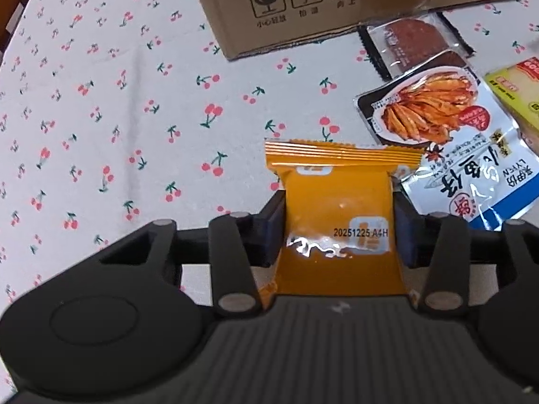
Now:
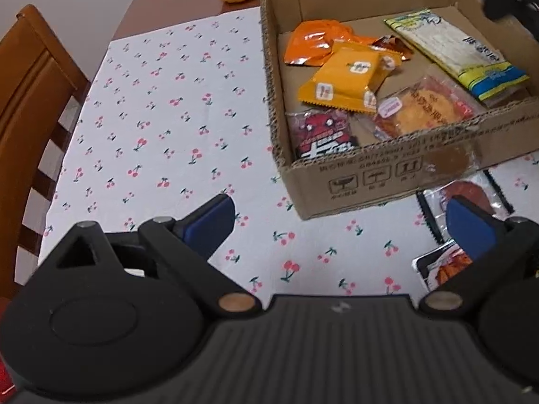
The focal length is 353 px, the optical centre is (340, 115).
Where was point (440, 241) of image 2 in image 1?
[386, 77]
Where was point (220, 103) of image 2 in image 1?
out of view
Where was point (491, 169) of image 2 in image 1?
[445, 12]
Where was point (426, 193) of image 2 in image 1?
[369, 29]
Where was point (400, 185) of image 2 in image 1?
[338, 14]
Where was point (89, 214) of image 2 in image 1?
[22, 96]
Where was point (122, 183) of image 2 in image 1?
[54, 59]
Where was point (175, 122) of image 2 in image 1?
out of view
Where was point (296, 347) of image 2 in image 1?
on the gripper
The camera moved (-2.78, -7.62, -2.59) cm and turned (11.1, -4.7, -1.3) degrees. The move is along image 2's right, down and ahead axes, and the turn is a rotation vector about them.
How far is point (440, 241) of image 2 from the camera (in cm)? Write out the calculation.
Match in image 1: (386, 77)
Lens distortion: too large to triangulate
Depth ≈ 25.0 cm
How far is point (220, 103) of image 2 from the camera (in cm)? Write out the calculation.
Match in image 1: out of view, so can't triangulate
Depth ≈ 36.5 cm
